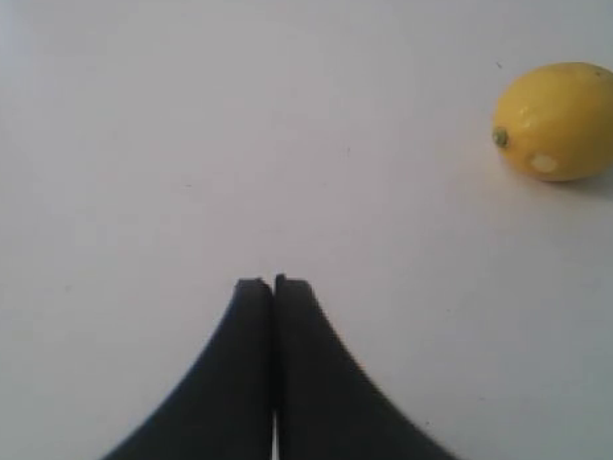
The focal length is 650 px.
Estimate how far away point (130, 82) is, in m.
0.396
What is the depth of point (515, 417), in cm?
23.5
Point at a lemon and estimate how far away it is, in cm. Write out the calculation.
Position in the image: (563, 120)
Edge pixels: (565, 62), (565, 181)
Span in pixels = 181 - 62 = 119 px
True span ~ 5.5 cm
Distance from the camera = focal length * true span / span in pixels = 650 * 5.5 / 119 = 30.0 cm
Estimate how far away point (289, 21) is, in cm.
44.5
